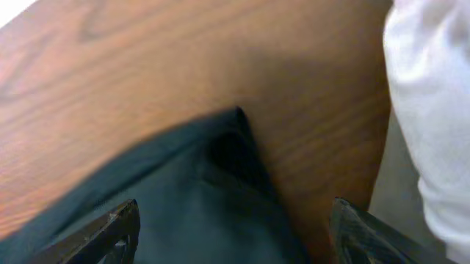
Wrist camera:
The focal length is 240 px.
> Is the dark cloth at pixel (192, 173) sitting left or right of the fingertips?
left
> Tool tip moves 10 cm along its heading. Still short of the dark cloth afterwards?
no
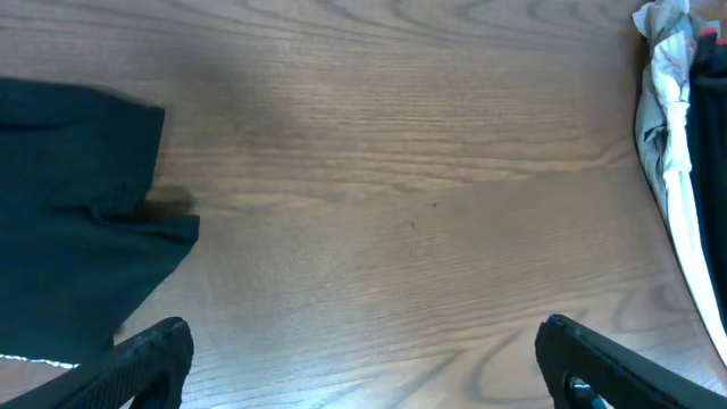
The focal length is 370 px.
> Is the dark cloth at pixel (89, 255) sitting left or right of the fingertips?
left
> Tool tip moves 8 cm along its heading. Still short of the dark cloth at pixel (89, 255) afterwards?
yes
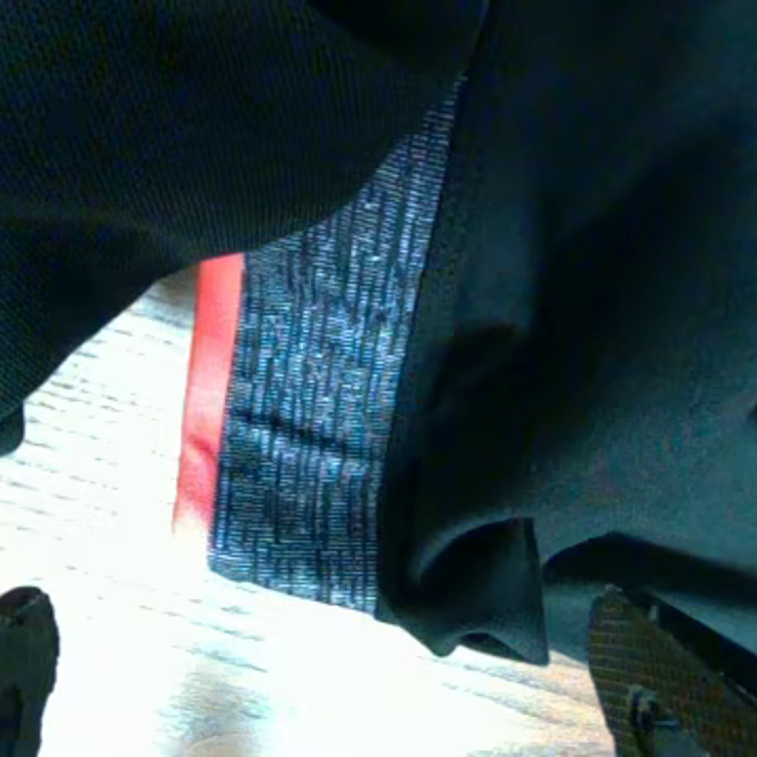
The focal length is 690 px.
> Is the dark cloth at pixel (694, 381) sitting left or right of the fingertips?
right
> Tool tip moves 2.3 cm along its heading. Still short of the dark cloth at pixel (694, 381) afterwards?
yes
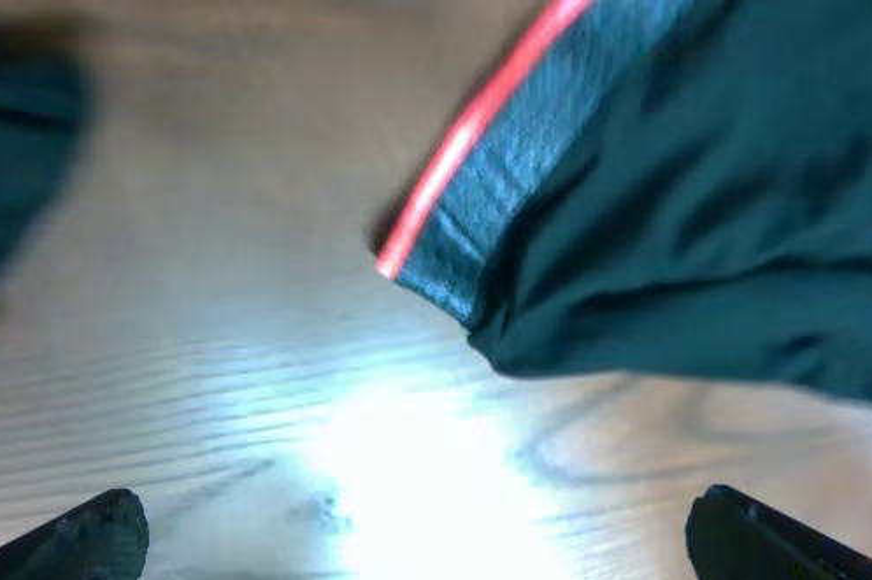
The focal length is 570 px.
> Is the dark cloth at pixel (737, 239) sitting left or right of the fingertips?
right
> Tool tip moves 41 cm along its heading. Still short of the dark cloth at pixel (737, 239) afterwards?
no
